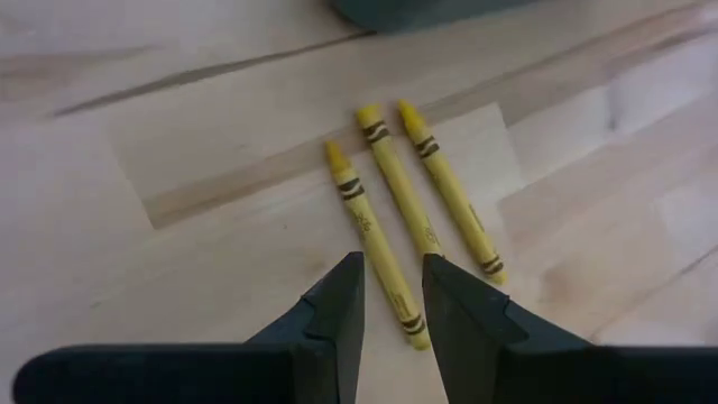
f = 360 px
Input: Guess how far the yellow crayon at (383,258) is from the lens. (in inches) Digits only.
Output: 5.7
